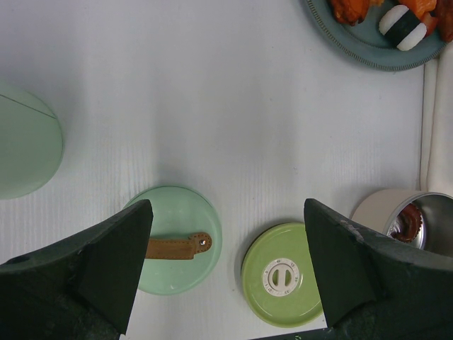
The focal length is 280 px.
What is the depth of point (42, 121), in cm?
25.5
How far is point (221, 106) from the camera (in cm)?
29.3
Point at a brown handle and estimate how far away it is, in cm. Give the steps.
Position in the image: (161, 249)
Opposite edges: (177, 239), (179, 259)
Apparent span = sqrt((179 - 177)^2 + (259 - 239)^2) = 20 px
Physical span: about 1.8 cm
Distance from the camera = focal length * physical span / apparent span = 280 * 1.8 / 20 = 25.2 cm
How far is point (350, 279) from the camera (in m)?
0.091
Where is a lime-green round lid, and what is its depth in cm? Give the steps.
Position in the image: (279, 281)
Opposite edges: (268, 230), (288, 326)
Apparent span = sqrt((288 - 268)^2 + (326 - 230)^2) = 98 px
Physical span: about 11.0 cm
Distance from the camera = focal length * physical span / apparent span = 280 * 11.0 / 98 = 31.4 cm
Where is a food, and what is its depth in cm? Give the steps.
Position in the image: (400, 26)
Opposite edges: (386, 12), (417, 43)
Apparent span = sqrt((417 - 386)^2 + (43 - 12)^2) = 44 px
Physical span: about 4.8 cm
Distance from the camera = focal length * physical span / apparent span = 280 * 4.8 / 44 = 30.5 cm
